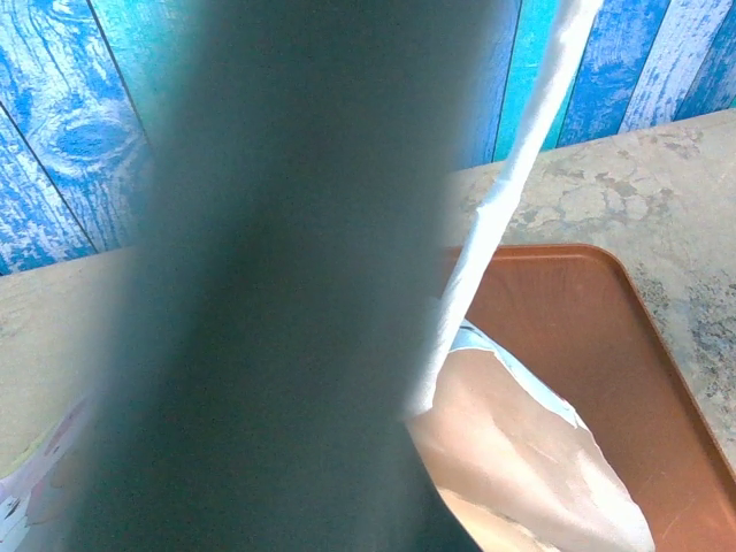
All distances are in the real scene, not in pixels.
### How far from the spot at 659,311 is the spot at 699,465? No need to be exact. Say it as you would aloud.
Fourteen centimetres.

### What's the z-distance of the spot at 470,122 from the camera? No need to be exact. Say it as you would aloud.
Fifty-two centimetres.

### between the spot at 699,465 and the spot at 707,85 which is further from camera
The spot at 707,85.

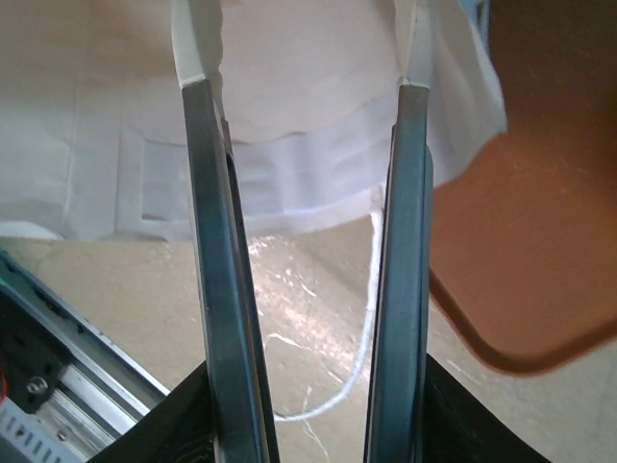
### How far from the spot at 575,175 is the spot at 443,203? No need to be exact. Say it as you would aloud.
Seven centimetres.

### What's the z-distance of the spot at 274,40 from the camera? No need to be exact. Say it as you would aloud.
Twenty-five centimetres.

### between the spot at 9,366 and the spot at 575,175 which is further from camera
The spot at 9,366.

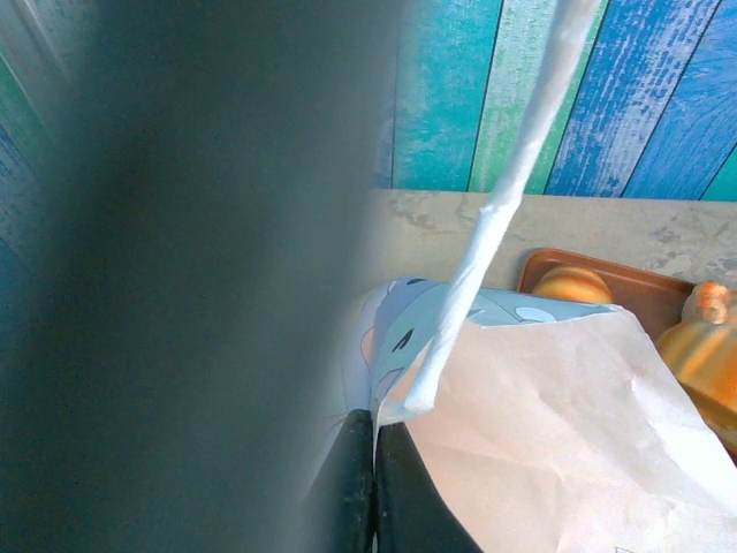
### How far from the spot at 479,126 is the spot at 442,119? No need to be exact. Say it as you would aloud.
Four centimetres.

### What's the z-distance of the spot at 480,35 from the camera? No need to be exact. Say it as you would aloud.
Forty-three centimetres.

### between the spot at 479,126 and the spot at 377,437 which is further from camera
The spot at 479,126.

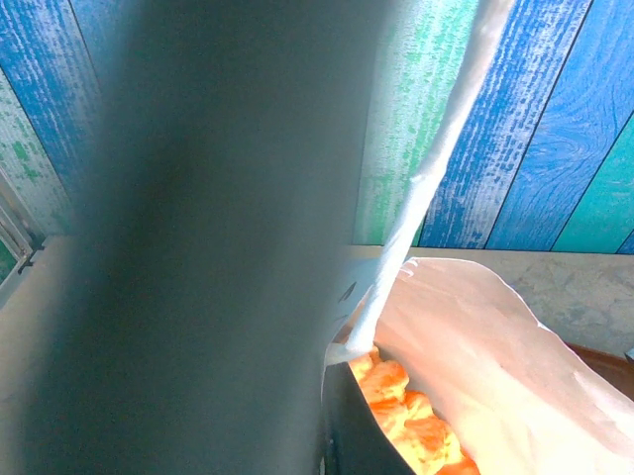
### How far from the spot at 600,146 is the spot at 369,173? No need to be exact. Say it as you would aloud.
Twenty-seven centimetres.

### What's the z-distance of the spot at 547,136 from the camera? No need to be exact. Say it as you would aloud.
Forty-three centimetres.

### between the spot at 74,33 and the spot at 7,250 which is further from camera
The spot at 7,250.

